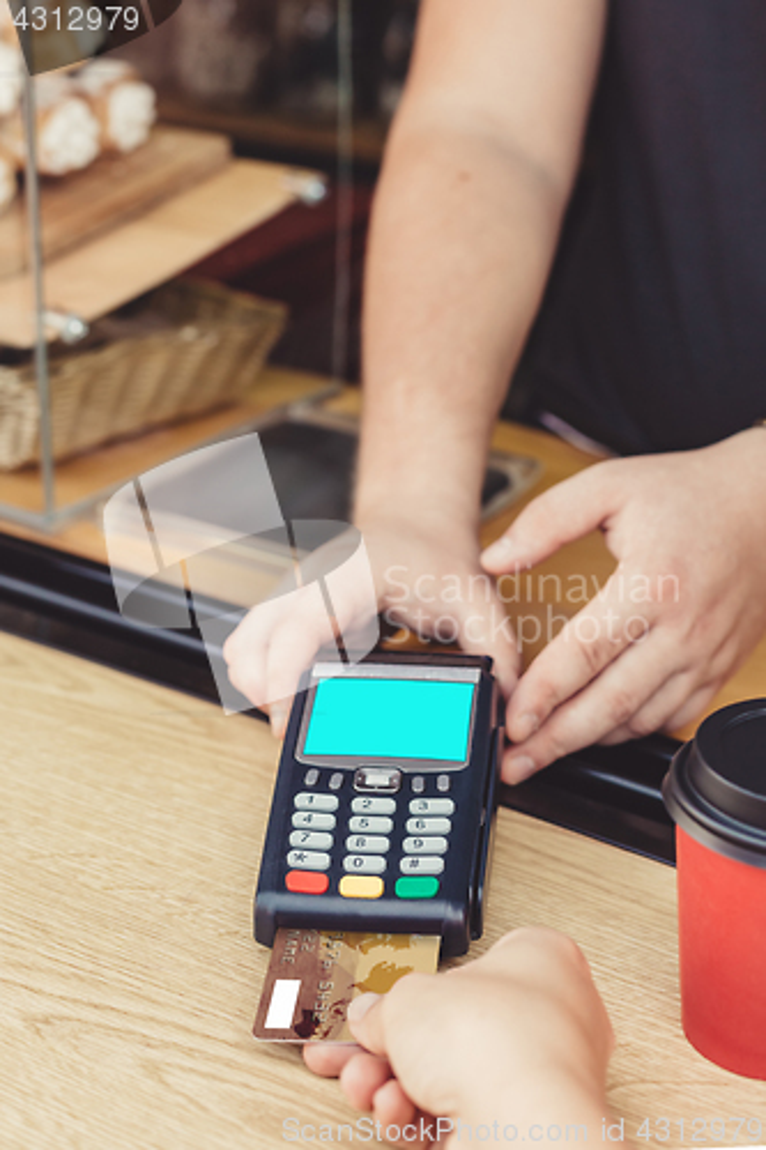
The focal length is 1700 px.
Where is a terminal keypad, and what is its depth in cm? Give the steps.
Location: (369, 836)
Opposite edges: (288, 838), (449, 831)
Size in the image = √((449 - 288)² + (838 - 831)²) = 161 px
True size ≈ 5.4 cm
Depth = focal length · true size / size in the image = 1700 · 5.4 / 161 = 57.0 cm
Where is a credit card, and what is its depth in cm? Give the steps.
Location: (332, 978)
Opposite edges: (256, 1015), (435, 934)
Size in the image = √((435 - 256)² + (1015 - 934)²) = 196 px
True size ≈ 6.4 cm
Depth = focal length · true size / size in the image = 1700 · 6.4 / 196 = 55.5 cm
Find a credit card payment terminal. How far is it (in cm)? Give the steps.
Location: (385, 801)
Opposite edges: (343, 930), (429, 654)
Size in the image = √((429 - 343)² + (930 - 654)²) = 289 px
True size ≈ 10.0 cm
Depth = focal length · true size / size in the image = 1700 · 10.0 / 289 = 58.8 cm
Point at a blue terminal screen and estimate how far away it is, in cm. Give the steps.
Location: (392, 718)
Opposite edges: (311, 718), (470, 721)
Size in the image = √((470 - 311)² + (721 - 718)²) = 159 px
True size ≈ 5.8 cm
Depth = focal length · true size / size in the image = 1700 · 5.8 / 159 = 62.0 cm
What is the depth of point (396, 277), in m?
0.851
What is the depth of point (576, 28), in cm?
87.3
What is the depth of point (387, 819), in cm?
57.7
